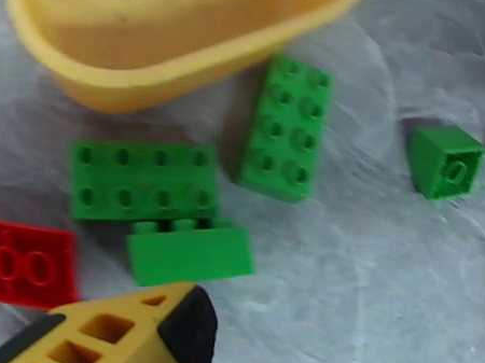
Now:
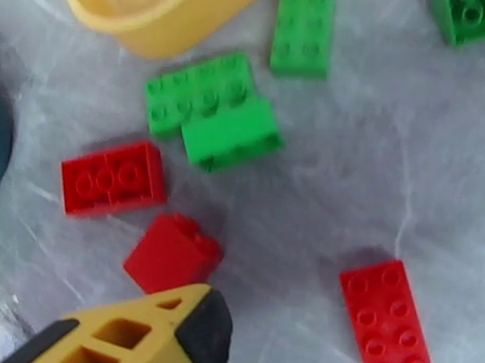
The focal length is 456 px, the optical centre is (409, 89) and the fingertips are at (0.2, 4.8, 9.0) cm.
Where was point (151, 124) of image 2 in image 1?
[76, 203]
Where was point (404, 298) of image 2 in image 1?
out of view
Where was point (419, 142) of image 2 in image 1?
[377, 292]
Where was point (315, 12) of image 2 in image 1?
[305, 126]
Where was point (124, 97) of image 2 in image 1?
[32, 138]
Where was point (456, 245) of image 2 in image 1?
out of view
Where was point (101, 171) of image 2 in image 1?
[0, 247]
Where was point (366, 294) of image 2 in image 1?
out of view
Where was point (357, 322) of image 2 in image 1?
out of view
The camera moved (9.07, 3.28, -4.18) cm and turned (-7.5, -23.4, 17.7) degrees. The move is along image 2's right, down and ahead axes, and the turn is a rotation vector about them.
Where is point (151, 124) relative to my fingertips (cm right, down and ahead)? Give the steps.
In image 1: (76, 203)
Lens distortion: small
With the camera's turn undone = (76, 203) rotated by (7.5, 23.4, -17.7) degrees = (340, 181)
Shift in x = 340 − 151 = 189 px
Pixels from centre = 340 − 409 = -69 px
Depth = (focal length × move right − pixels from centre × move ahead) / shift = (456 × 9.07 − (-69) × (-4.18)) / 189 = (4135.92 − 288.42) / 189 = 3847.5 / 189 = 20.4 cm
Right of the camera ≈ -13.2 cm
Down from the camera ≈ 1.8 cm
From the fingertips = (right, down, depth) − fingertips = (-13.2, 1.8, 20.4) − (0.2, 4.8, 9.0) = (-13.4, -3.0, 11.4) cm
If I closed now, would that point be between the fingertips? no
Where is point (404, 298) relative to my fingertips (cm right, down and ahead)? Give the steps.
In image 1: out of view, so can't triangulate
Estimated depth ≈ 19.9 cm
Right of the camera ≈ -0.3 cm
Down from the camera ≈ 9.9 cm
From the fingertips = (right, down, depth) − fingertips = (-0.3, 9.9, 19.9) − (0.2, 4.8, 9.0) = (-0.5, 5.1, 10.9) cm
If I closed now, would that point be between the fingertips? no
